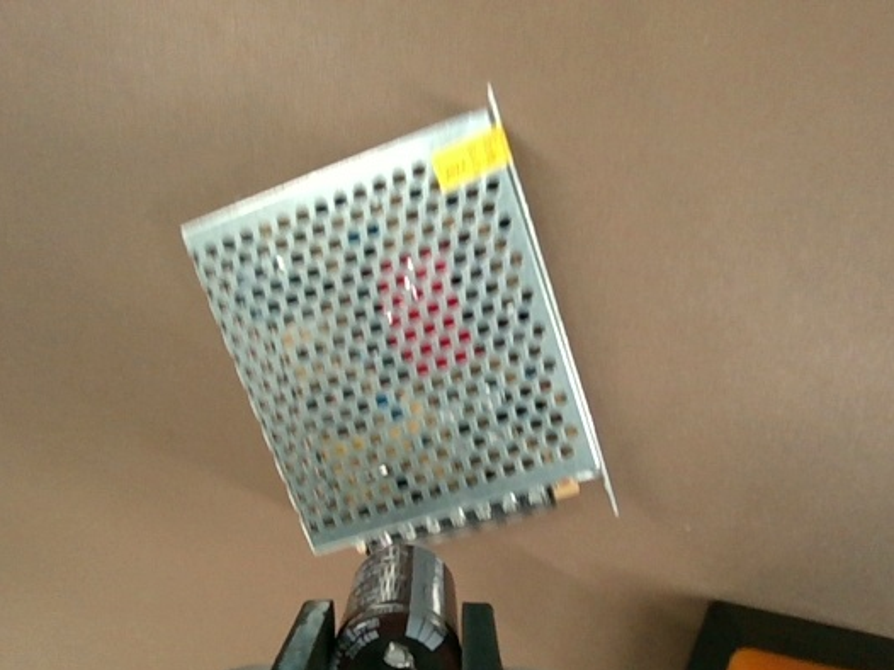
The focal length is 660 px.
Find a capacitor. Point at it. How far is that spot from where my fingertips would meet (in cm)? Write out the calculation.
Where the fingertips would meet: pixel (395, 664), depth: about 16.4 cm
Capacitor: pixel (393, 635), depth: about 14.3 cm
Forward = object depth - fingertip depth = 14.3 - 16.4 = -2.1 cm
Right of the fingertips: about 0.1 cm
Down from the fingertips: about -1.5 cm
Distance = sqrt(forward^2 + right^2 + down^2) = sqrt((-2.1)^2 + 0.1^2 + (-1.5)^2) = 2.6 cm
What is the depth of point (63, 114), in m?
0.225
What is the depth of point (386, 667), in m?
0.144
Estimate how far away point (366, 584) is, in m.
0.163
